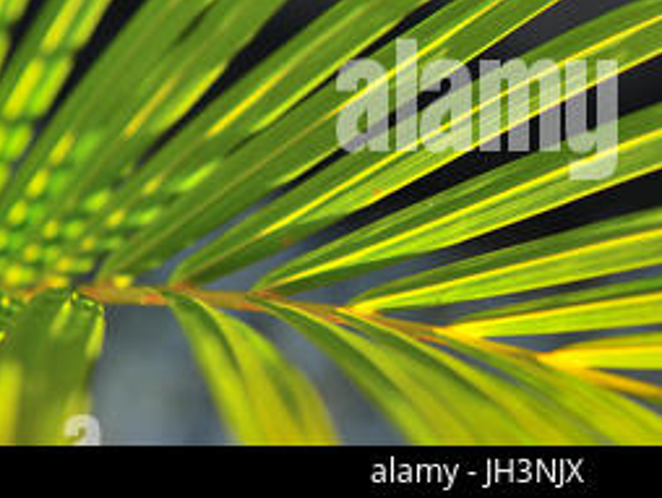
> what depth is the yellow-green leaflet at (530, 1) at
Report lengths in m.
0.678 m or so.
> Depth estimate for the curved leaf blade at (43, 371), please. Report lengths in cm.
It's roughly 55.7 cm from the lens.
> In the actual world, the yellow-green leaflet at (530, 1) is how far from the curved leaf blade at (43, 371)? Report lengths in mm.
Around 259 mm, point to point.
